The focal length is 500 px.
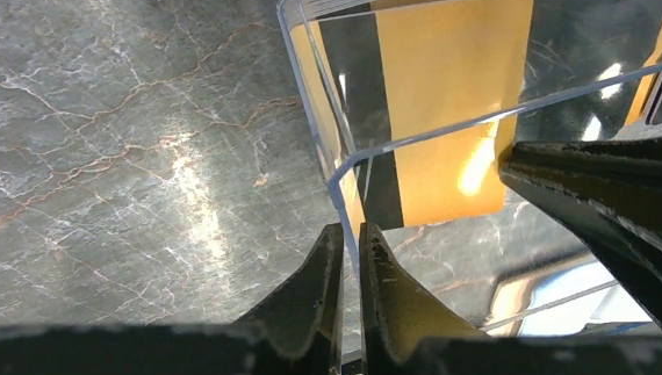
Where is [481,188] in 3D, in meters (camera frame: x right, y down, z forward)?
(0.047, 0.000, 0.156)

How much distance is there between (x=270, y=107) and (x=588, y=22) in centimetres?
9.8

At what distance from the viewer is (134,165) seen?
153 millimetres

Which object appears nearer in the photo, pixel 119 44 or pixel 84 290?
pixel 119 44

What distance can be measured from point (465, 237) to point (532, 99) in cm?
9.1

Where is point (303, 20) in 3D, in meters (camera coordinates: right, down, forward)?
(-0.006, -0.038, 0.112)

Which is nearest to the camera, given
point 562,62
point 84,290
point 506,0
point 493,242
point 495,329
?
point 506,0

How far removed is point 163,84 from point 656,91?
0.17 metres

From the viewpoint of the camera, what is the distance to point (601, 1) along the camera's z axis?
0.14 meters

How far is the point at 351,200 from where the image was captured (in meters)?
0.16

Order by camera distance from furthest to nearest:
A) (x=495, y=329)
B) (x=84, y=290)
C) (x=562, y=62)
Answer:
(x=495, y=329) > (x=84, y=290) > (x=562, y=62)

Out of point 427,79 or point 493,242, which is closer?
point 427,79

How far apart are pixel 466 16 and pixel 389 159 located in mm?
46

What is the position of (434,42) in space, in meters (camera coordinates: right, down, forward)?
(0.025, -0.035, 0.118)

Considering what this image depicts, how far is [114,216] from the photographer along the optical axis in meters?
0.17

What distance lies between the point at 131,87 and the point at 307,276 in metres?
0.07

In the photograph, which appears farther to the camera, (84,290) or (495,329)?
(495,329)

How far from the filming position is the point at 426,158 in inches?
5.70

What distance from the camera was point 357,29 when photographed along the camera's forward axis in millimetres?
113

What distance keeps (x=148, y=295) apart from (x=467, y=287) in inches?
6.39

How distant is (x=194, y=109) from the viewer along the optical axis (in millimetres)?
143

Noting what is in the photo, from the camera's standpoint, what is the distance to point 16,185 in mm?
148

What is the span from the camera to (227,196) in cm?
17.3
